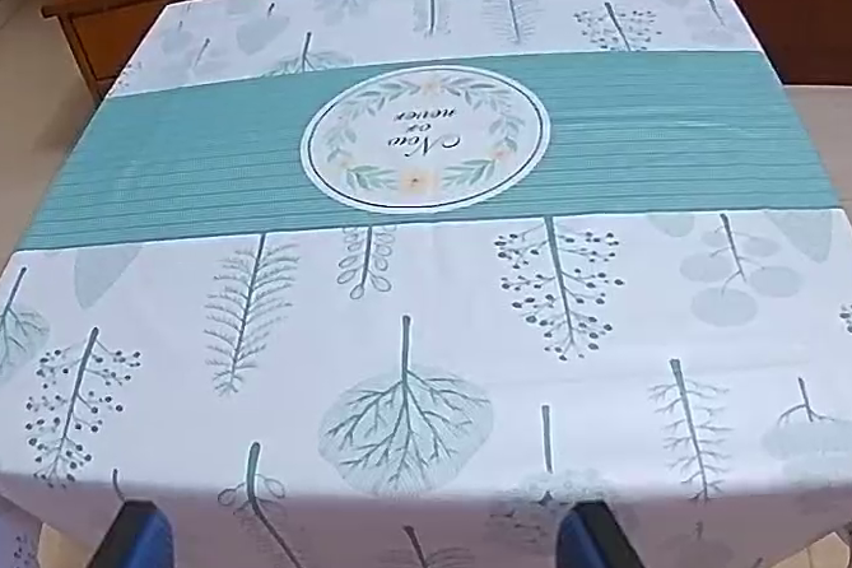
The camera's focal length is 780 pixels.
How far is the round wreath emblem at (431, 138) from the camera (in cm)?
63.7
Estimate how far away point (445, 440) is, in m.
0.431
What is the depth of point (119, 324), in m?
0.539
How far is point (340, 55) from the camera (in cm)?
73.6
